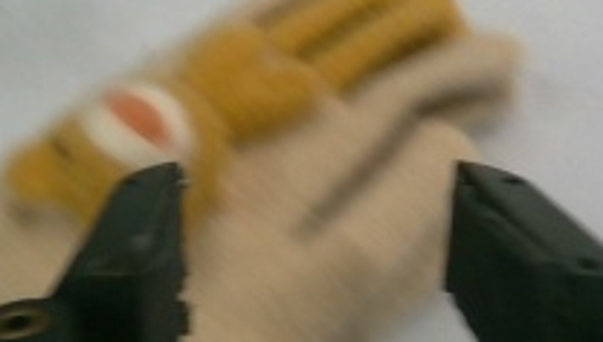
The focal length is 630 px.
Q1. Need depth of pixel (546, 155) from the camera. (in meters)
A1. About 0.187 m from the camera.

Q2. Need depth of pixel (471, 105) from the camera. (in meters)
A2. About 0.190 m from the camera.

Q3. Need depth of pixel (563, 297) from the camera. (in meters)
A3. About 0.070 m from the camera.

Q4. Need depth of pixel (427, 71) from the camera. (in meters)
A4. About 0.186 m from the camera.

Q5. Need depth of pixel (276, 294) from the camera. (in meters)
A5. About 0.152 m from the camera.

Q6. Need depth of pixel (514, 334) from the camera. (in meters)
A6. About 0.079 m from the camera.

